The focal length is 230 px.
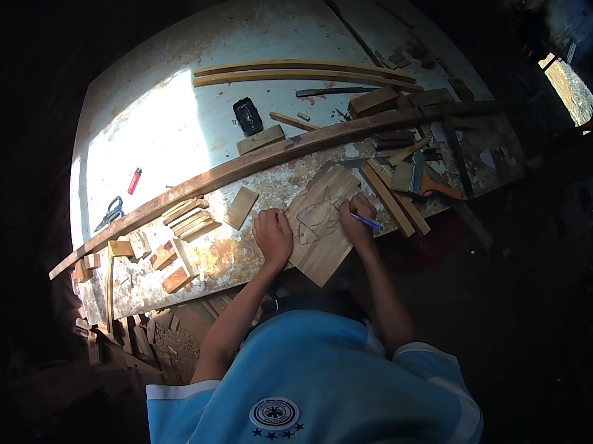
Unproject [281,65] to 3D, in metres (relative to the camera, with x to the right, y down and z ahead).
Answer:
(-0.056, -0.465, 0.562)

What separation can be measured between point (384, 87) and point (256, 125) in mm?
348

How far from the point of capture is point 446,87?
0.544 meters

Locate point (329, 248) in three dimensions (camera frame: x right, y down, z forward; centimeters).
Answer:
(7.0, 5.7, 47.8)

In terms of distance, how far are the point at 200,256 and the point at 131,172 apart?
1.330ft

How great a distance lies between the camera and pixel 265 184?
1.746ft

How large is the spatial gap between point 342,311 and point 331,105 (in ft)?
3.379

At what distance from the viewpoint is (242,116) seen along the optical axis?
54.9cm

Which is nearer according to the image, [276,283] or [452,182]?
[452,182]

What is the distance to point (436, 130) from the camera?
520 millimetres

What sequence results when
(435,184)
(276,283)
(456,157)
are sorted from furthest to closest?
1. (276,283)
2. (456,157)
3. (435,184)

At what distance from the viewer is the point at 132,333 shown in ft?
4.261

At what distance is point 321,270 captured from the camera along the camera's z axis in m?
0.476

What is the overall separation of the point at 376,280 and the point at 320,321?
0.422 ft

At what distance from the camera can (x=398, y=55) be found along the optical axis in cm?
56.6

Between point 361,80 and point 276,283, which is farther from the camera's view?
point 276,283

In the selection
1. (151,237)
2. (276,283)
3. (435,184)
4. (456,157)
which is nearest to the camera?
(435,184)

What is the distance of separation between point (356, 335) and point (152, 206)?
1.849 ft

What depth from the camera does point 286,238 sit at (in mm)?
459

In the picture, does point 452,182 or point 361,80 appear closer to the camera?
point 452,182

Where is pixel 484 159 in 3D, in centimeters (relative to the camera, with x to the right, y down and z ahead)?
(57.7, -20.5, 50.8)

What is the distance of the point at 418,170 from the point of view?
1.486 ft

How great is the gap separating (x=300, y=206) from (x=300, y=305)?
93.3cm
